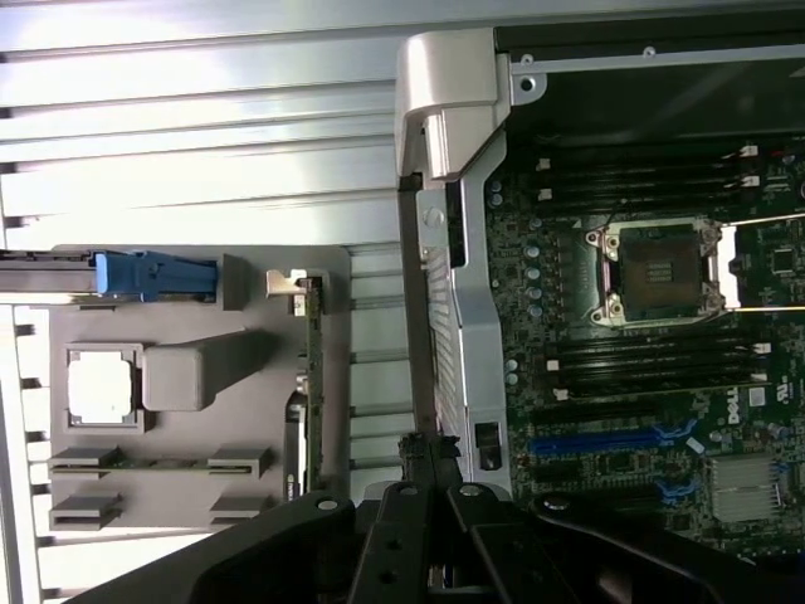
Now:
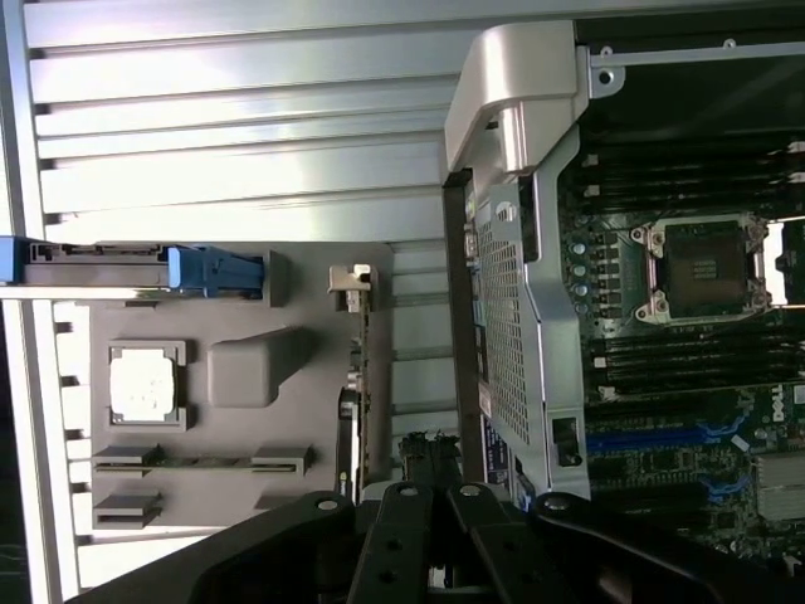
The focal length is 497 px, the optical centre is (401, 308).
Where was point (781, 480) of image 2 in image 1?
[735, 481]
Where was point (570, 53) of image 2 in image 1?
[490, 61]
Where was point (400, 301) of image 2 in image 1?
[359, 304]
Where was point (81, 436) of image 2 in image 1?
[42, 437]
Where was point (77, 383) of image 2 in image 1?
[38, 385]
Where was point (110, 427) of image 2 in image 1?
[68, 429]
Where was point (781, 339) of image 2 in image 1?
[736, 341]
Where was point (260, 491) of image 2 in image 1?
[220, 492]
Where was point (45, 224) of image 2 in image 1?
[6, 228]
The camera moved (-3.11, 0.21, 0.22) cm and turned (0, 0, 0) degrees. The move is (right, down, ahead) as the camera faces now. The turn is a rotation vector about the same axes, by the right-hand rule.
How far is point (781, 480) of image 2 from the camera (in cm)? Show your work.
Same point in image 1: (735, 481)
Lens distortion: small
Without the rotation = (735, 481) rotated by (0, 0, 0) degrees = (735, 481)
Shift in x = 735 - 781 = -46 px
Pixels from centre = 735 - 401 = 334 px
Depth = (focal length * move right - pixels from centre * move ahead) / shift = (497 * (-3.11) - 334 * 0.22) / (-46) = (-1545.67 - 73.48) / (-46) = -1619.15 / (-46) = 35.2 cm
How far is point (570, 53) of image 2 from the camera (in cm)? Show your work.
Same point in image 1: (490, 61)
Lens distortion: small
Without the rotation = (490, 61) rotated by (0, 0, 0) degrees = (490, 61)
Shift in x = 490 - 570 = -80 px
Pixels from centre = 490 - 401 = 89 px
Depth = (focal length * move right - pixels from centre * move ahead) / shift = (497 * (-3.11) - 89 * 0.22) / (-80) = (-1545.67 - 19.58) / (-80) = -1565.25 / (-80) = 19.6 cm
